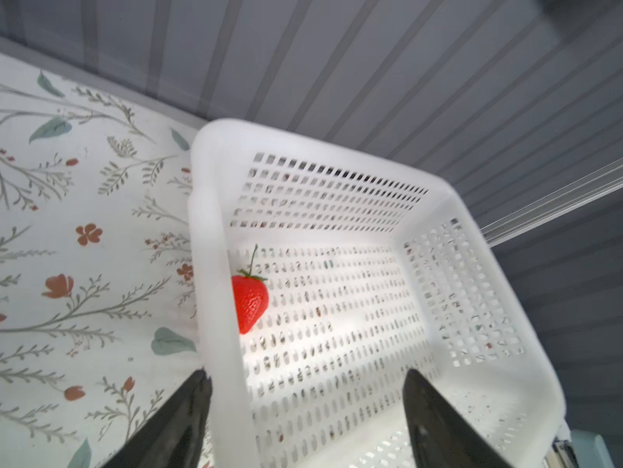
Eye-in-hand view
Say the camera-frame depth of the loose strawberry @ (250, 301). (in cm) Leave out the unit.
19.7

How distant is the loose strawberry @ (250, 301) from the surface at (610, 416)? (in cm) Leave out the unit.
69.3

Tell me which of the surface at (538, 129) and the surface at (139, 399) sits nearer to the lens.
surface at (139, 399)

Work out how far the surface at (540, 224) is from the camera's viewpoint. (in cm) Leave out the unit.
61.3

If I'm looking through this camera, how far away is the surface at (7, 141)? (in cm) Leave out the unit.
18.8

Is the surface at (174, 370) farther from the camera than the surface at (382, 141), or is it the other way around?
surface at (382, 141)

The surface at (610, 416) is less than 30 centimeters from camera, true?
No

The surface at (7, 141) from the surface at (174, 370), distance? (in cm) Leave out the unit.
20.2

